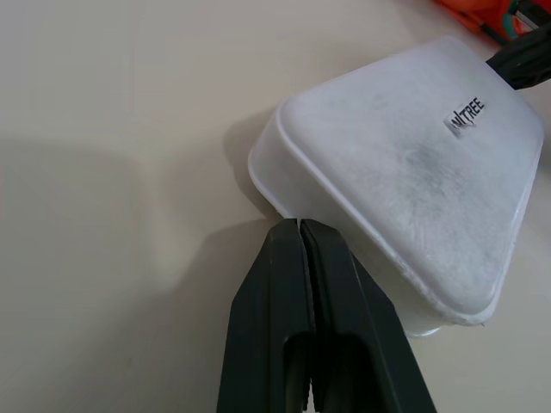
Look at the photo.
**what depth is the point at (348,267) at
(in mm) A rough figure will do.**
About 69 mm from the camera.

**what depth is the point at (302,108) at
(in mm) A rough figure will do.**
About 96 mm from the camera.

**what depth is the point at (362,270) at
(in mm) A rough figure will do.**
About 70 mm from the camera.

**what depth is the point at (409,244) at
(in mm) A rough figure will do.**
About 83 mm from the camera.

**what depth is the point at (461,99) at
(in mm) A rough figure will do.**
About 144 mm from the camera.

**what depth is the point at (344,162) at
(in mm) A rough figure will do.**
About 90 mm from the camera.

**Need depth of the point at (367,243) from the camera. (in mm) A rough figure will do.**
Depth: 87 mm.

